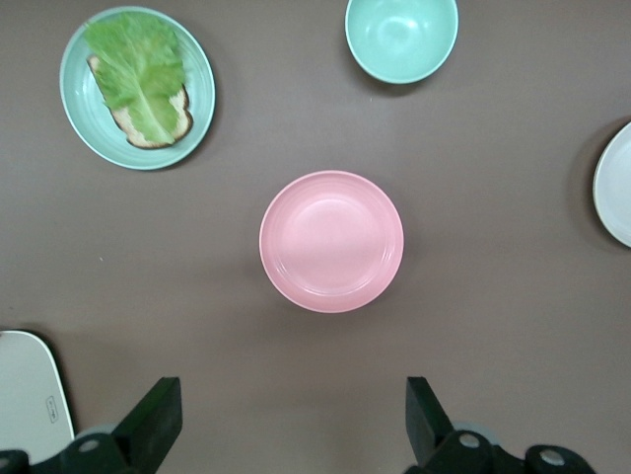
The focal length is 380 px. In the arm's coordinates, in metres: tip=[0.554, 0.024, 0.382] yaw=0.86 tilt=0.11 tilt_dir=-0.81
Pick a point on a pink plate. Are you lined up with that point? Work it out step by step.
Pink plate: pixel (331, 229)
Where the gripper would land: (314, 231)
Error right in the picture ~ 0.025 m
Error up in the picture ~ 0.002 m
Picture right, in the arm's axes = (cos(yaw), sin(yaw)) = (cos(0.86), sin(0.86)) = (0.652, 0.758)
Picture up, in the arm's axes = (-sin(yaw), cos(yaw)) = (-0.758, 0.652)
Move = error right * picture right + error up * picture up = 0.025 * (0.652, 0.758) + 0.002 * (-0.758, 0.652) = (0.015, 0.020) m
Goal = tip + move = (0.554, 0.024) + (0.015, 0.020) = (0.569, 0.044) m
Distance to move = sqrt(0.015**2 + 0.020**2) = 0.025 m
Lined up (within 0.02 m)? 0.025 >= 0.02, so no
